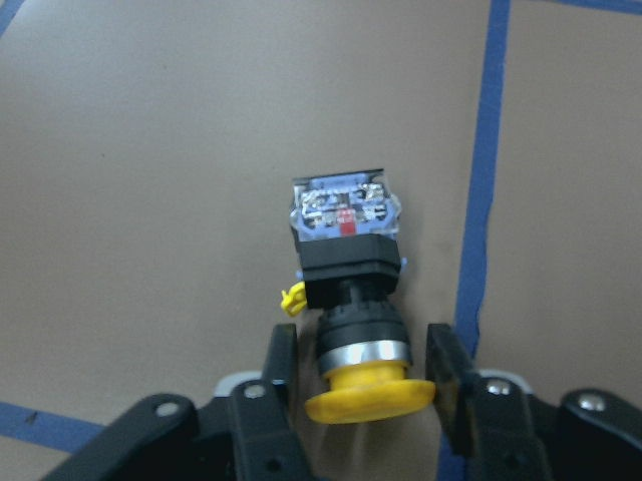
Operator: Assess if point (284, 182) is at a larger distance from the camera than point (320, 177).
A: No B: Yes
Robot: B
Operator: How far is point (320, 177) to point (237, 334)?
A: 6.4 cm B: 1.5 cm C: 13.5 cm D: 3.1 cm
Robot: A
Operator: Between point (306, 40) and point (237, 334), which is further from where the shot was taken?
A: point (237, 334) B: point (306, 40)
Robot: B
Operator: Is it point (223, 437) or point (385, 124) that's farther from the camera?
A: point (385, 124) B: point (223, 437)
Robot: A
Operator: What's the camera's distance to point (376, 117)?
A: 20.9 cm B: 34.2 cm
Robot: A
